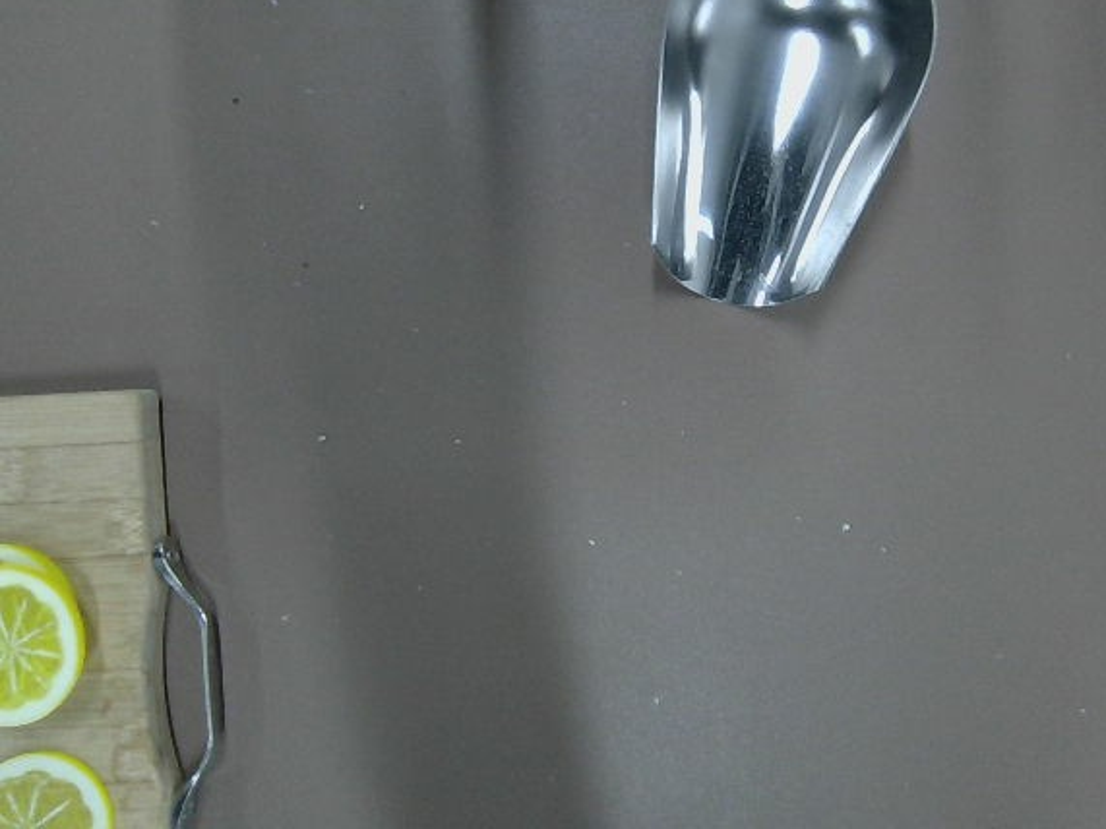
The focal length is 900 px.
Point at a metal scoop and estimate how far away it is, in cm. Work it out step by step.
Location: (798, 45)
Edge pixels: (660, 84), (908, 119)
Size in the image = √((908 − 660)² + (119 − 84)²) = 250 px
Actual size ≈ 9.2 cm
Distance = focal length × actual size ÷ size in the image = 900 × 9.2 ÷ 250 = 33.1 cm
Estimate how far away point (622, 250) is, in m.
0.364
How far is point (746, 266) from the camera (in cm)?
34.9
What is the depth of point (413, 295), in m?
0.366
